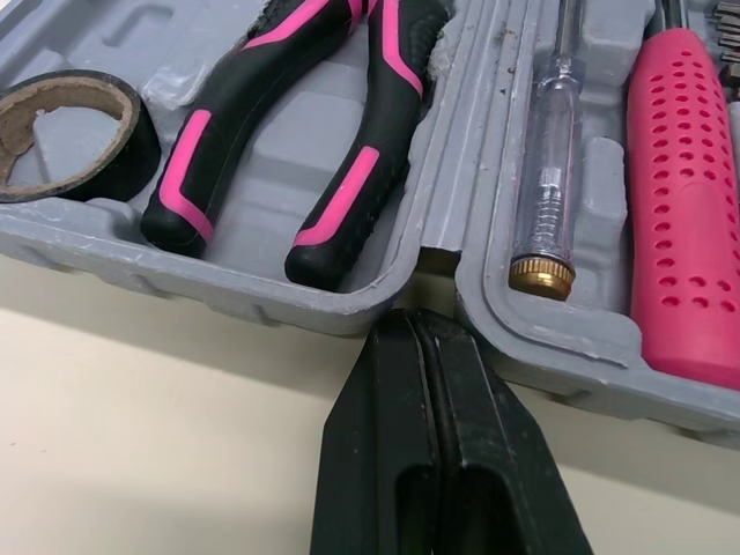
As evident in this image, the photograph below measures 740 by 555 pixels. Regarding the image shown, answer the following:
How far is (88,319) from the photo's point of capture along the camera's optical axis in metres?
0.102

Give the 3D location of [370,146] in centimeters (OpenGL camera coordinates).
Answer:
(0.0, 2.9, -9.9)

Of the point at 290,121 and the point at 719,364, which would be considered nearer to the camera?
the point at 719,364

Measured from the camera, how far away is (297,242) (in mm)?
91

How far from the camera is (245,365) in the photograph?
0.319 ft

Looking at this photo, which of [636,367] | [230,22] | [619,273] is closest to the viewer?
[636,367]

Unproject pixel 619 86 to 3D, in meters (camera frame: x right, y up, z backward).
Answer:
(0.065, 0.051, -0.119)

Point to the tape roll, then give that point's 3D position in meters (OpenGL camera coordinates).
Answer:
[135, 138], at (-0.054, 0.032, -0.103)

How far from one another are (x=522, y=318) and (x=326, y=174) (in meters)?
0.058

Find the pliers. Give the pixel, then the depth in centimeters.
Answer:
(346, 197), 9.3 centimeters

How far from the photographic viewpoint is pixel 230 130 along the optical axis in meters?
0.105

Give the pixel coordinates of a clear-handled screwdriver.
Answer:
(554, 161)

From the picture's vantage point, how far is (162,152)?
0.372 ft

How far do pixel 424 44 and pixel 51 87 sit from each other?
93mm

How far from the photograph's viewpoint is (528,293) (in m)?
0.088

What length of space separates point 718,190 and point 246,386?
10.5 centimetres

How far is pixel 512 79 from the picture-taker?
10.5cm

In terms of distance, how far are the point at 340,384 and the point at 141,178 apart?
0.068 m

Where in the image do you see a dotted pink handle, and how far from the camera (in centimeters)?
[681,197], 9.2 centimeters

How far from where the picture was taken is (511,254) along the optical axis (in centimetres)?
8.5

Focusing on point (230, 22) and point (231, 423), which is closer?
point (231, 423)
